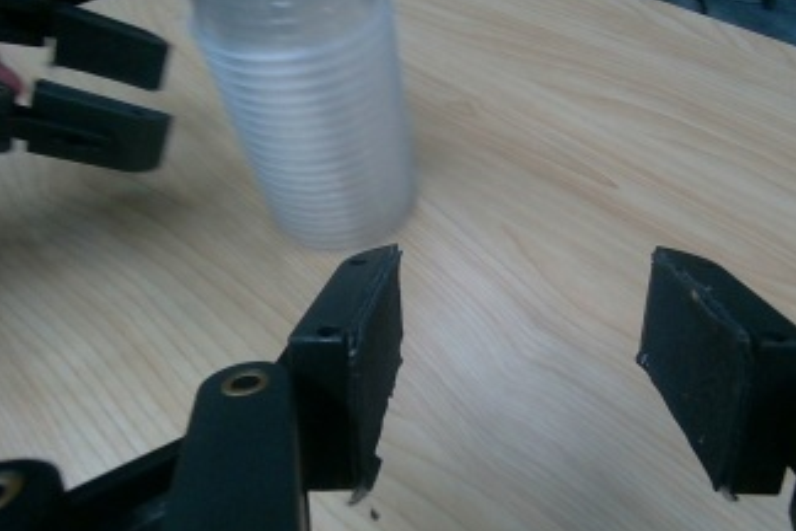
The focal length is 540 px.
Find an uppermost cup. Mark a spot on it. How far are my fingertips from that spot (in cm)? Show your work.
Where the fingertips would meet: pixel (512, 295), depth: about 11.2 cm
Uppermost cup: pixel (264, 11), depth: about 16.1 cm
Forward = object depth - fingertip depth = 16.1 - 11.2 = 4.9 cm
Right of the fingertips: about -7.2 cm
Down from the fingertips: about -8.4 cm
Distance = sqrt(forward^2 + right^2 + down^2) = sqrt(4.9^2 + (-7.2)^2 + (-8.4)^2) = 12.1 cm
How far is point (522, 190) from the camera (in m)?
0.266
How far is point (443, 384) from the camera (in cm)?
20.1
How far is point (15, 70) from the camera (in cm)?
34.0
